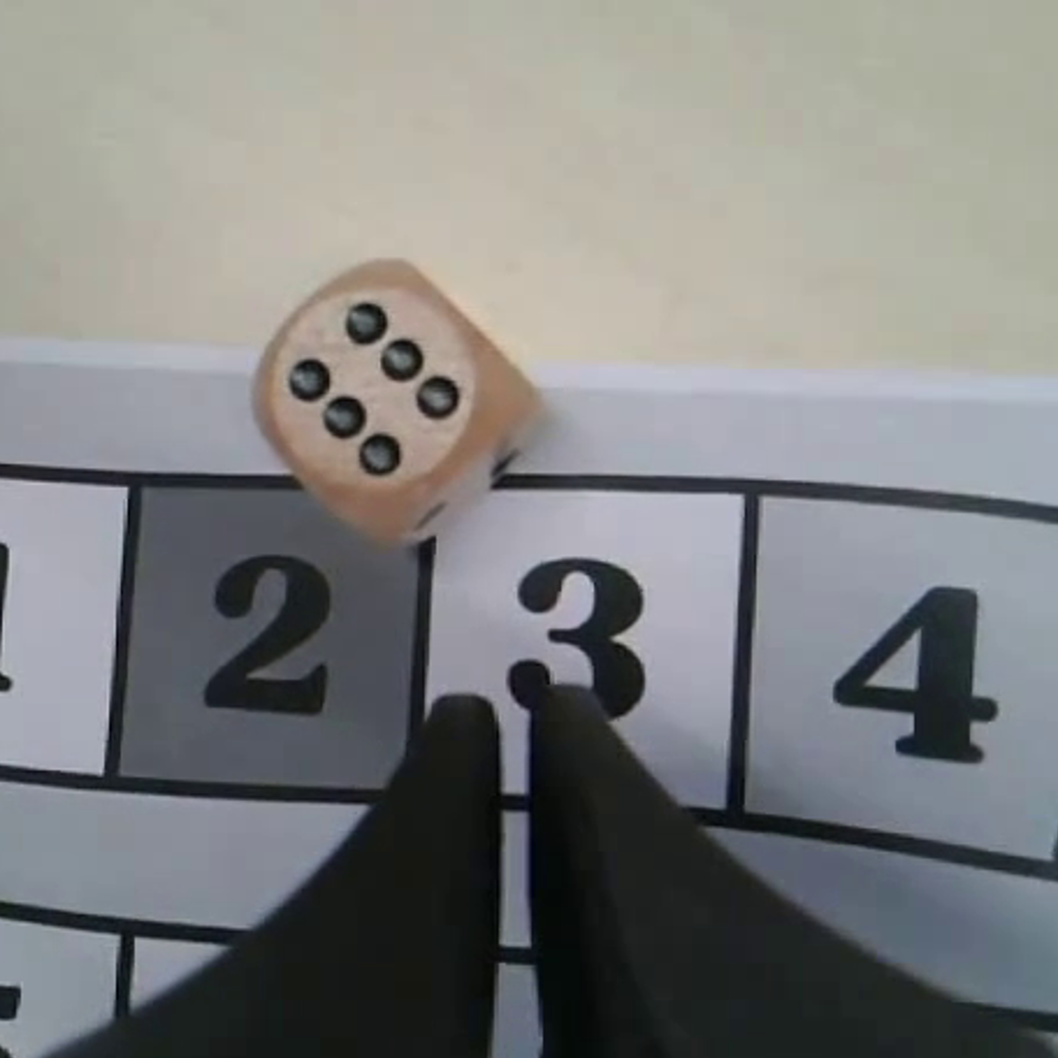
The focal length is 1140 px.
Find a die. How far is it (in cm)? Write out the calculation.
Location: (393, 409)
Endpoints: (305, 486), (469, 322)
Size in pixels = √((469 − 305)² + (486 − 322)²) = 232 px
Physical size ≈ 2.8 cm
Depth = focal length × physical size ÷ size in pixels = 1140 × 2.8 ÷ 232 = 13.8 cm
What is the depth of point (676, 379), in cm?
16.2
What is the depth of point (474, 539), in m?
0.17
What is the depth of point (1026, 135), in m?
0.16
